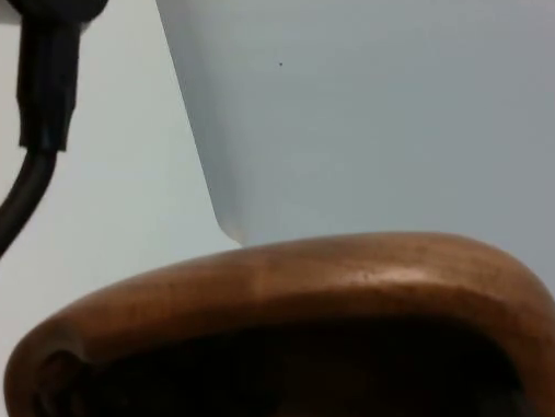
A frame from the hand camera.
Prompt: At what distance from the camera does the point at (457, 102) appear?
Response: About 45.1 cm

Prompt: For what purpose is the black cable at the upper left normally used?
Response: Carrying power or signals

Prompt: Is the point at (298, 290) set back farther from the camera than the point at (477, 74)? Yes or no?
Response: No

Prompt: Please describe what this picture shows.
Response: The picture shows a close view of a glossy brown object with a rounded rim and a dark interior, with a black cable at the upper left and pale, plain surfaces behind.

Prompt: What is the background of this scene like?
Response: The background consists of plain white and light grey surfaces.

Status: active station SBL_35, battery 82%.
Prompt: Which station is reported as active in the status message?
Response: SBL_35

